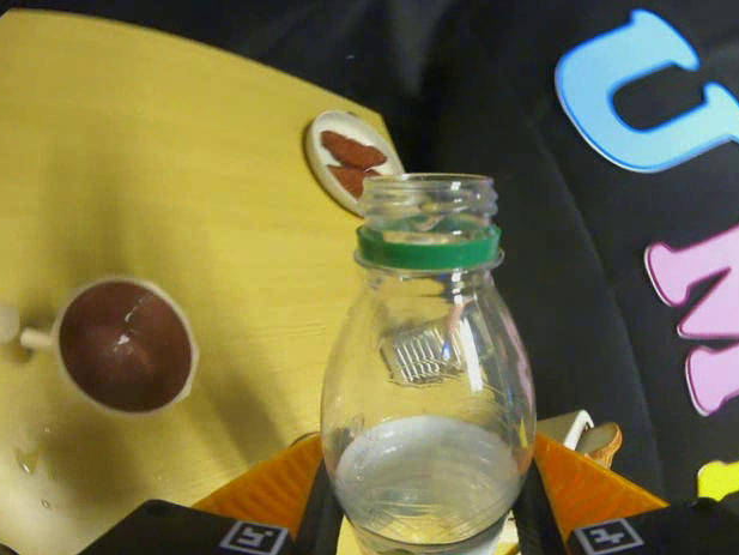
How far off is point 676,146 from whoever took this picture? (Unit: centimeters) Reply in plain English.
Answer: That's 42.9 centimeters.
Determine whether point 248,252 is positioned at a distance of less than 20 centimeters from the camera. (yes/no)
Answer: No
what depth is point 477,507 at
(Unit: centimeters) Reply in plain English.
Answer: Around 8.8 centimeters.
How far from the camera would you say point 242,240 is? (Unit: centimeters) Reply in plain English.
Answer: Looks like 42.1 centimeters.
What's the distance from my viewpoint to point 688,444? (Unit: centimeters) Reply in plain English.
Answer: Its depth is about 44.0 centimeters.
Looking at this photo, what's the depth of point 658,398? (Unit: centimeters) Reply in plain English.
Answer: Roughly 47.5 centimeters.
